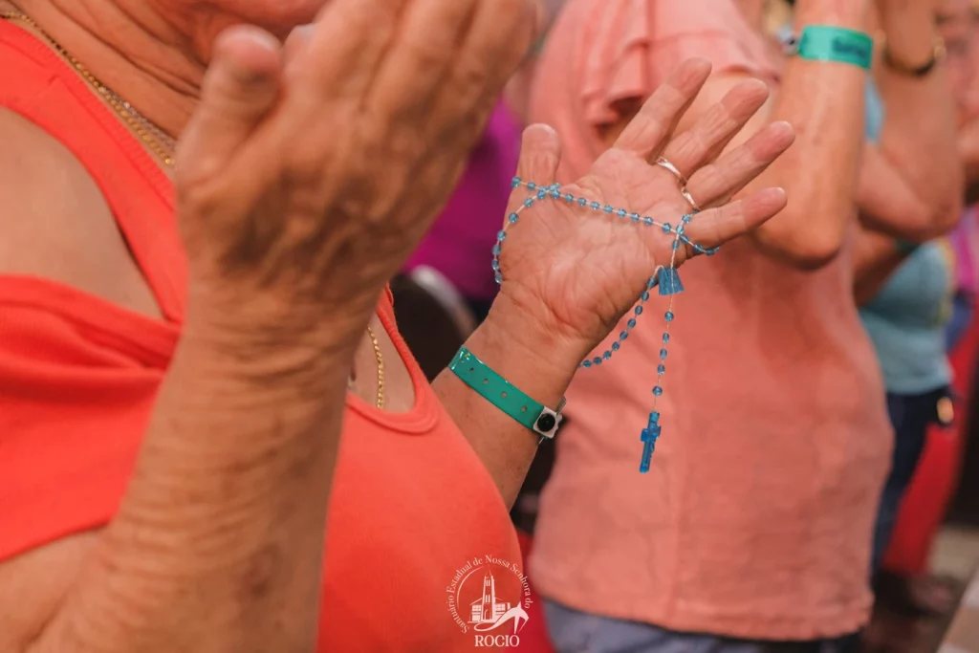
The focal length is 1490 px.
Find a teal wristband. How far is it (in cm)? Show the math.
Pixel: (505, 395)
Edge pixels: (452, 359), (556, 430)
Span in pixels = √((556 - 452)² + (430 - 359)²) = 126 px
Real span ≈ 6.0 cm
Distance from the camera = focal length · real span / span in pixels = 1490 · 6.0 / 126 = 71.0 cm
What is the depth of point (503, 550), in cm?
66.9
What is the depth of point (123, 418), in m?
0.562
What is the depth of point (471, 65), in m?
0.500
